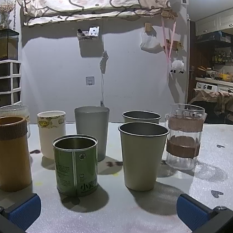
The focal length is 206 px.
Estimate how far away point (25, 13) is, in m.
1.041
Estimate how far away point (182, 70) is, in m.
1.244
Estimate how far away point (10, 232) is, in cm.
7.1
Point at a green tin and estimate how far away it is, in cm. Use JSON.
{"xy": [75, 167], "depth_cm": 31.2}
